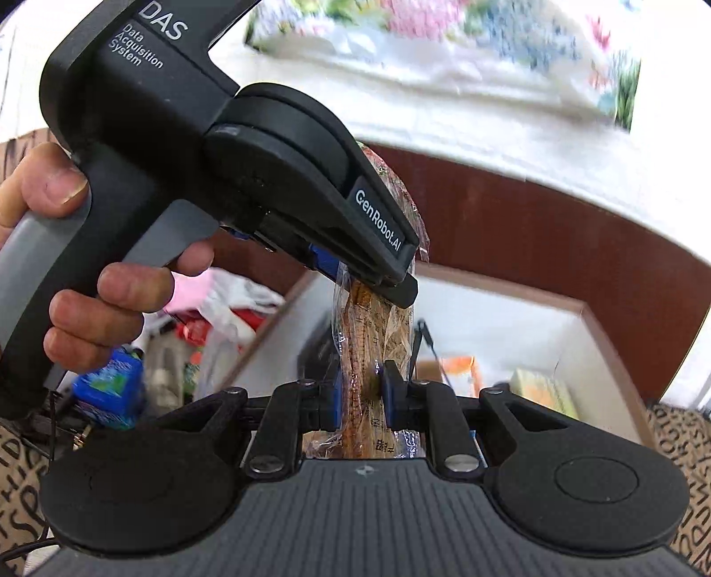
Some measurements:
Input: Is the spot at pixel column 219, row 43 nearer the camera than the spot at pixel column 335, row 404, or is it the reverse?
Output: the spot at pixel column 335, row 404
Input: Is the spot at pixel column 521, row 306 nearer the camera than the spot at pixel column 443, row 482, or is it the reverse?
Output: the spot at pixel column 443, row 482
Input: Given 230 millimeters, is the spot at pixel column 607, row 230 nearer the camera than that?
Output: no
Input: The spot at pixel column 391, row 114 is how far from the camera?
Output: 333 millimeters
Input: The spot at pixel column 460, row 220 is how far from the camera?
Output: 337 millimeters
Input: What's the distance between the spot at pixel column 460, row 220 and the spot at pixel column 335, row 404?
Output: 287 millimeters
